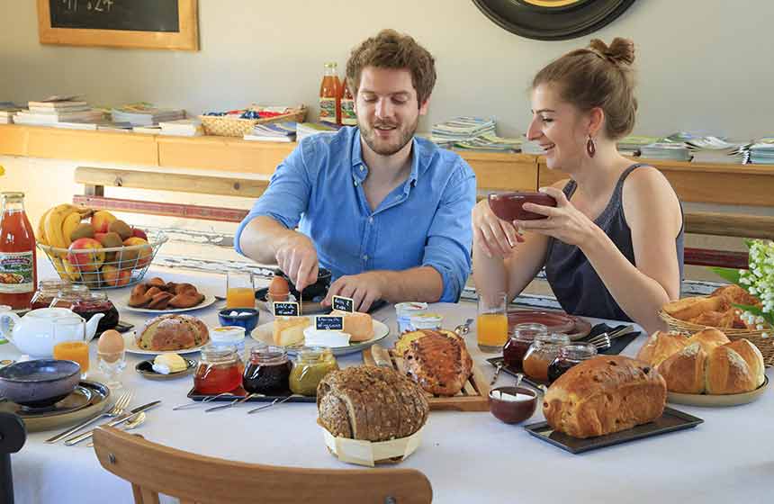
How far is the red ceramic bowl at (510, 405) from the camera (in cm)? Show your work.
Edge pixels: (488, 402), (537, 402)
Physical size: about 7.7 cm
Size in the image = 537 - 488 = 49 px
Focal length: about 930 px
Depth = focal length * physical size / size in the image = 930 * 7.7 / 49 = 146.1 cm
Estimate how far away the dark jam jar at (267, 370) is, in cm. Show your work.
Edge pixels: (267, 345), (267, 396)
Physical size: about 8.5 cm
Size in the image = 396 - 345 = 51 px
Depth = focal length * physical size / size in the image = 930 * 8.5 / 51 = 155.0 cm
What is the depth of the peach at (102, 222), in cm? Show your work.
Edge pixels: (91, 219), (117, 219)
Physical size: about 6.6 cm
Size in the image = 117 - 91 = 26 px
Depth = focal length * physical size / size in the image = 930 * 6.6 / 26 = 236.1 cm
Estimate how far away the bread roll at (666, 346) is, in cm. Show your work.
Edge pixels: (639, 360), (680, 332)
Physical size: about 8.6 cm
Size in the image = sqrt((680 - 639)^2 + (360 - 332)^2) = 50 px
Depth = focal length * physical size / size in the image = 930 * 8.6 / 50 = 160.0 cm
